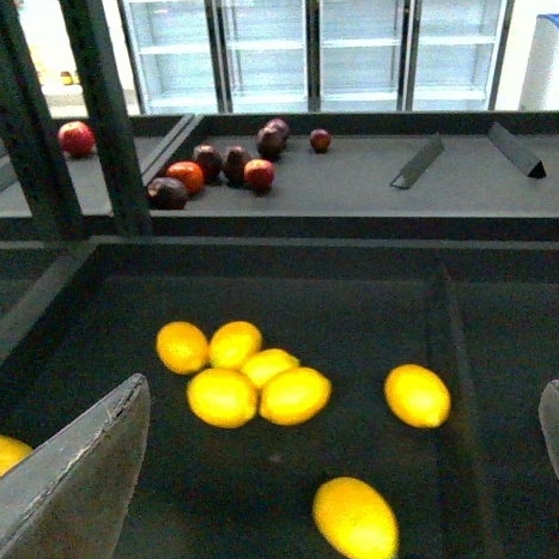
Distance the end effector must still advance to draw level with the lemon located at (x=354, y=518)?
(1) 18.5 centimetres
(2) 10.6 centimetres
(1) 18.5 centimetres
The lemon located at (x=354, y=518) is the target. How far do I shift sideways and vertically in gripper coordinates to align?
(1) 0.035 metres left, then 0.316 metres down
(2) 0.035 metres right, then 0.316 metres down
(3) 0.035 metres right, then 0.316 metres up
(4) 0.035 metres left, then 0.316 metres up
(2) 0.035 metres right, then 0.316 metres down
